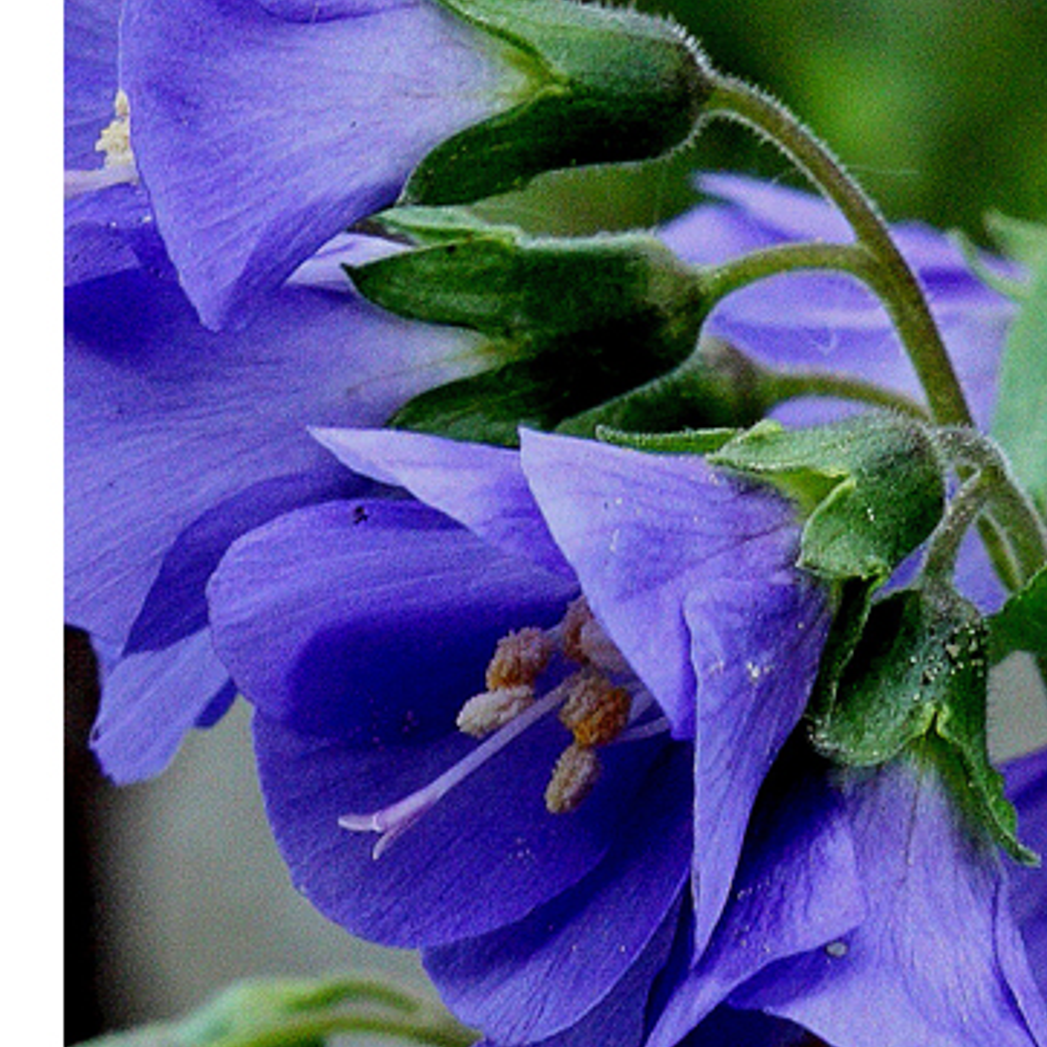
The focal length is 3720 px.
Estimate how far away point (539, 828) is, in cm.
12.4
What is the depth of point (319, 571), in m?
0.120
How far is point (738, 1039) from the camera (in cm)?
12.2
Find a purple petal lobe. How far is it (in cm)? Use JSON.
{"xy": [279, 120], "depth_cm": 12.4}
